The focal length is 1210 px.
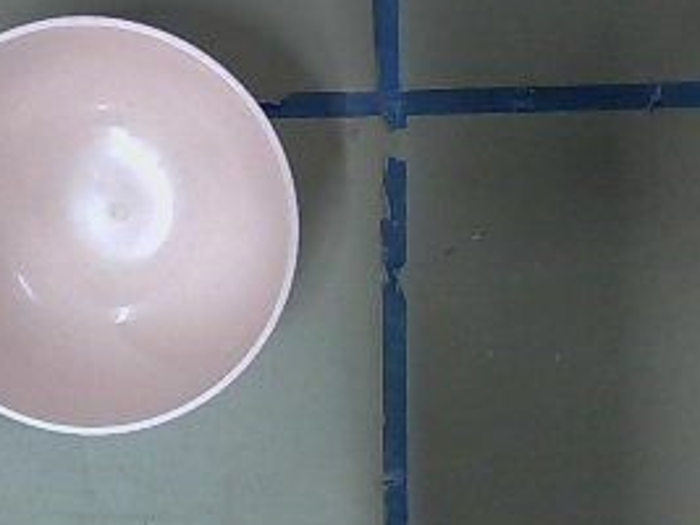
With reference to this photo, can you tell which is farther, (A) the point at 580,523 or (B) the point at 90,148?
(A) the point at 580,523

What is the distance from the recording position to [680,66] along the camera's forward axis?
49.0 centimetres

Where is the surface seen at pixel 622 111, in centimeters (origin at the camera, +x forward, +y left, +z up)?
(49.2, -10.8, 6.0)

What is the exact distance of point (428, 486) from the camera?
513 millimetres

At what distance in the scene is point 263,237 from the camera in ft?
1.475

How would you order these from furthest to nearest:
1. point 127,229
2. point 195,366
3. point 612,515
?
1. point 612,515
2. point 127,229
3. point 195,366

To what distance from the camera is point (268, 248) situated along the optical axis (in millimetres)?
442

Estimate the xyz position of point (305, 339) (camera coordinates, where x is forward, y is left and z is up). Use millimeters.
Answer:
(502, 19, -32)

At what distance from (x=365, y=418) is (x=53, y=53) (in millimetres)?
196

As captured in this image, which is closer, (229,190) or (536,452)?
(229,190)

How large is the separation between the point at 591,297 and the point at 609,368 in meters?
0.031

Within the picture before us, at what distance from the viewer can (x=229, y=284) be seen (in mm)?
469

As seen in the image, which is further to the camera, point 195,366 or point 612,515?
point 612,515

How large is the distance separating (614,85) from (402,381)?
0.480 ft

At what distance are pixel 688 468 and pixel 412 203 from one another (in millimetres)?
159

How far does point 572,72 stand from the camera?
0.489 meters

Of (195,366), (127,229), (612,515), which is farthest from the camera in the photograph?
(612,515)

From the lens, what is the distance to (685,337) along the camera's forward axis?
1.662 ft

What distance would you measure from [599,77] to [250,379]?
186 millimetres

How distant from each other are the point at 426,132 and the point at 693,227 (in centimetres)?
11.4

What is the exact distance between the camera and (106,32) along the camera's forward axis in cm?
41.6

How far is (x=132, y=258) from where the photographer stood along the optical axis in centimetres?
48.3

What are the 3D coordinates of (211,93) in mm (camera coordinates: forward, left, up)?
(436, 50, 61)
